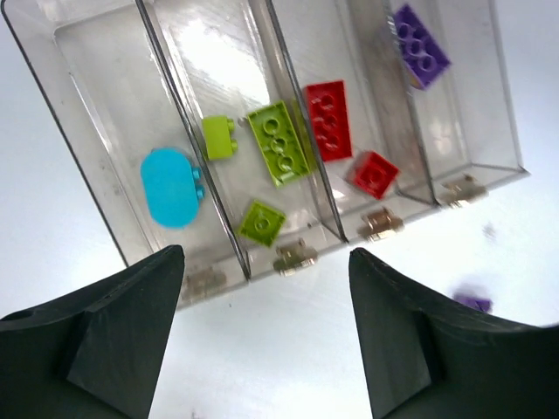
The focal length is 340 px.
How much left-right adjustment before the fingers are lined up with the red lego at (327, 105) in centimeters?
4.7 centimetres right
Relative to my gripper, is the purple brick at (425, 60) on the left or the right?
Right
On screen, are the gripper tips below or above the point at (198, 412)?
Above
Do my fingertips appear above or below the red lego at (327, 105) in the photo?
Below
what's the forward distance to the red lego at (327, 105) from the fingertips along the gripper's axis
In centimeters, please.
Approximately 16.5 centimetres
